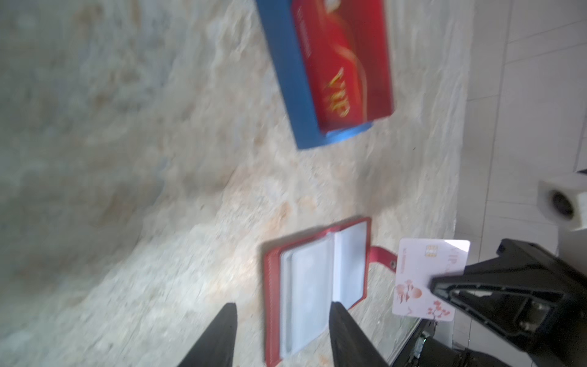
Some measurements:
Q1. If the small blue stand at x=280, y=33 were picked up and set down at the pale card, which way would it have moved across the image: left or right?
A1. right

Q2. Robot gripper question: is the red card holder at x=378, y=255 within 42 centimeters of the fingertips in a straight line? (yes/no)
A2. yes

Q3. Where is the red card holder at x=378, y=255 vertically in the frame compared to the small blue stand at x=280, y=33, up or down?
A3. down

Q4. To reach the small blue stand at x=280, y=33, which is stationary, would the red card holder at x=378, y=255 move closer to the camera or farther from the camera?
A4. closer

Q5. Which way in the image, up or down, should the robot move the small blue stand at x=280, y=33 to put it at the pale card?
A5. down

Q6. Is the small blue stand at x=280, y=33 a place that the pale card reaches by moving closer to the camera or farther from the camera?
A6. closer

